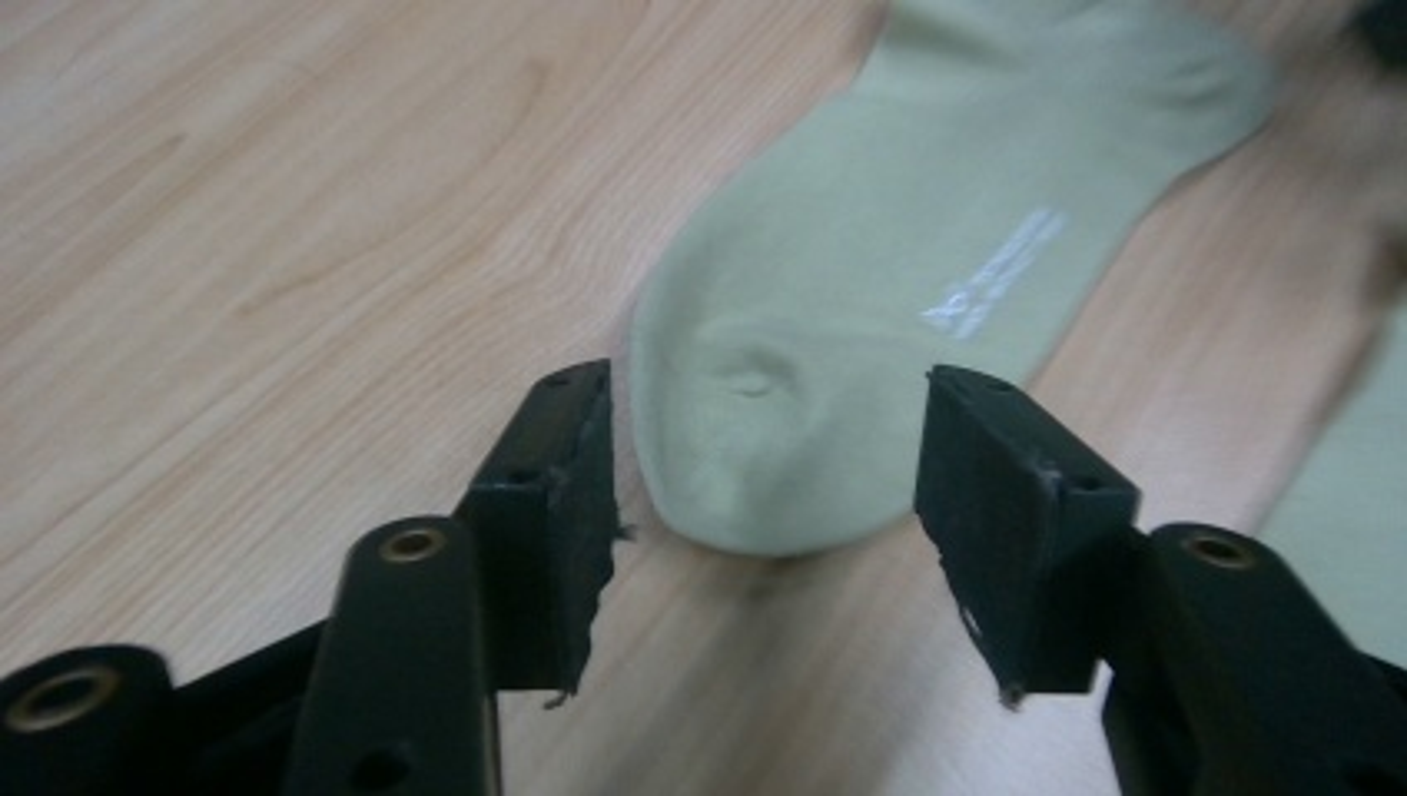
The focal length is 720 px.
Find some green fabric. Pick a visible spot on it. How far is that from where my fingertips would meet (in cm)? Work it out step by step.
Where the fingertips would meet: at (765, 446), depth ≈ 11.4 cm
Green fabric: at (900, 247), depth ≈ 16.6 cm
Ahead = object depth − fingertip depth = 16.6 − 11.4 = 5.2 cm
Right of the fingertips ≈ 3.6 cm
Down from the fingertips ≈ -4.2 cm
Distance = √(ahead² + right² + down²) = √(5.2² + 3.6² + (-4.2)²) = 7.6 cm
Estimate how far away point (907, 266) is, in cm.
16.4
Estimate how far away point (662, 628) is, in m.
0.13
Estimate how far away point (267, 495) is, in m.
0.15
